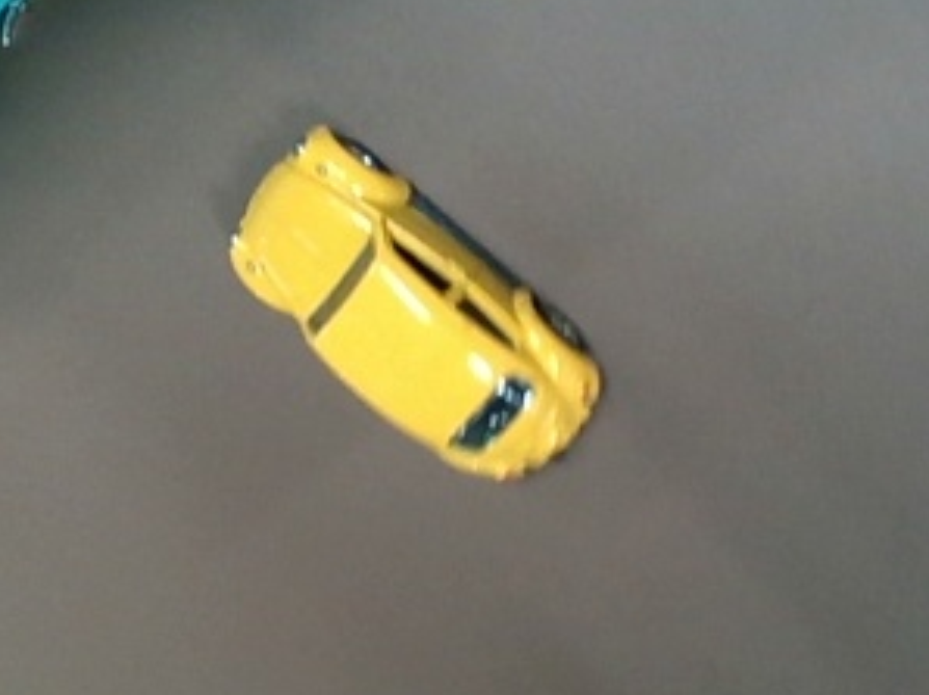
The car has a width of 5.1 centimeters.
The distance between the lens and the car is 30.1 centimeters.
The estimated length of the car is 10.5 centimeters.
